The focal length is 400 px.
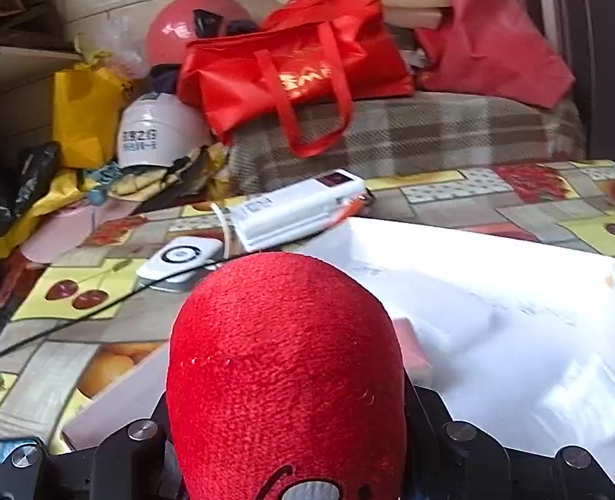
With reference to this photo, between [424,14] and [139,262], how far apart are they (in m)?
0.74

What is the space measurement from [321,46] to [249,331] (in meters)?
0.66

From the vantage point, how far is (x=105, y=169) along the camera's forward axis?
2.503ft

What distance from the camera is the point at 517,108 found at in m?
0.66

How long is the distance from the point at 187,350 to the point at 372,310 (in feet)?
0.13

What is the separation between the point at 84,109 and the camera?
693 mm

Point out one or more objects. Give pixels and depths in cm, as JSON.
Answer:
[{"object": "red plush toy", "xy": [285, 394], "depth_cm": 6.6}, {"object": "white tray", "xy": [553, 303], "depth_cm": 26.8}, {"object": "white power strip", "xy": [298, 211], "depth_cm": 42.4}]

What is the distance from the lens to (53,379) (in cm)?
23.7

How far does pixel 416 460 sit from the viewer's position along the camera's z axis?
0.250 ft

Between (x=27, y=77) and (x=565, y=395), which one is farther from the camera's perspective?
(x=27, y=77)

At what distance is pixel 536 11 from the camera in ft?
2.40

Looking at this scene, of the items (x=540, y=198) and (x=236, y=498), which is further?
(x=540, y=198)

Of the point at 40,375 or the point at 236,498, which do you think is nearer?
the point at 236,498

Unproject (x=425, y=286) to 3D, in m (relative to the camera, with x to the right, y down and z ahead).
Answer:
(0.085, 0.026, 0.284)

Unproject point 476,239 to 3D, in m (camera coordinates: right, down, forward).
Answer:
(0.139, -0.009, 0.312)

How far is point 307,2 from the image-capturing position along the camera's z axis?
0.67 m

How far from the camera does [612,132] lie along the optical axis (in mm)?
690
